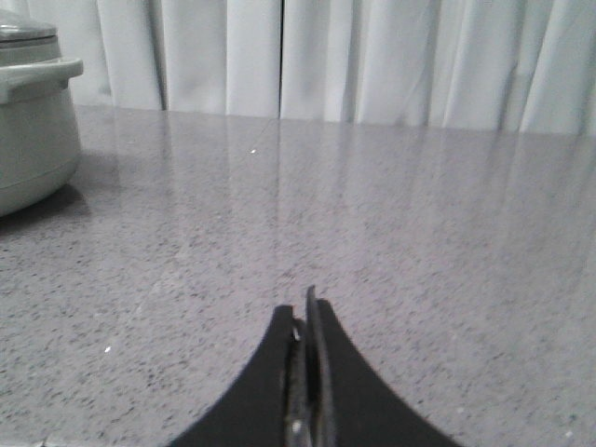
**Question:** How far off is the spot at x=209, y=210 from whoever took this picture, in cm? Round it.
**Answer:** approximately 41 cm

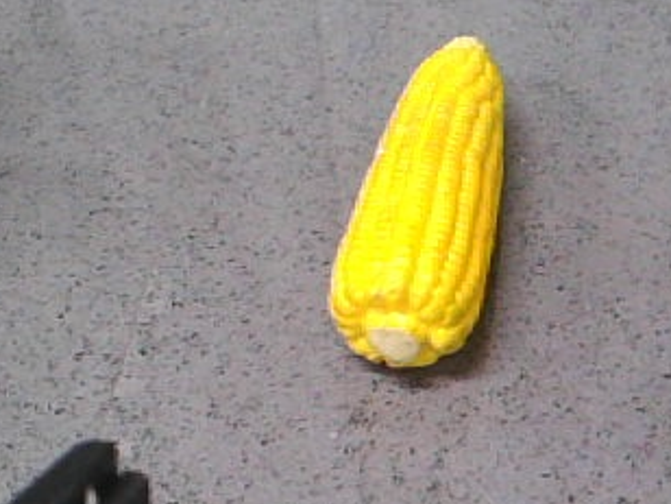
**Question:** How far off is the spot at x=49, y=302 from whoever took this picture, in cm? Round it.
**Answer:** approximately 41 cm

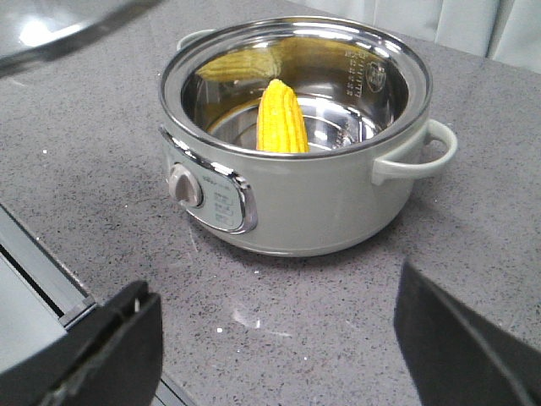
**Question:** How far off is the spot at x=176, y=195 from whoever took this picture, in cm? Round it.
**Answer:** approximately 35 cm

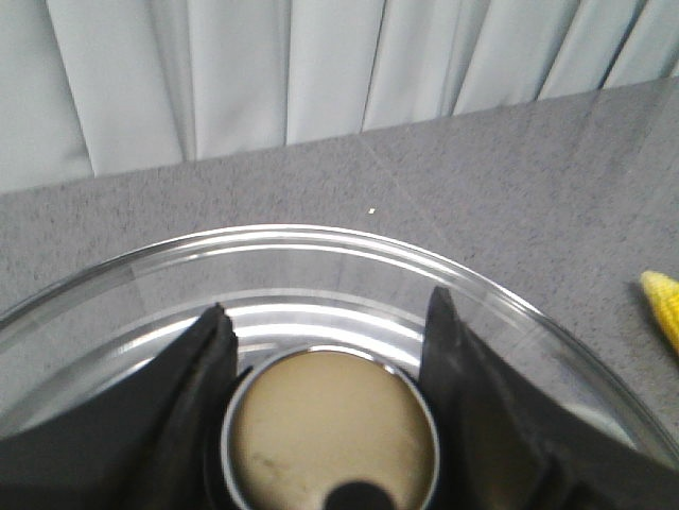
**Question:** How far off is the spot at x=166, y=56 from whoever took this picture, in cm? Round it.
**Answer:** approximately 44 cm

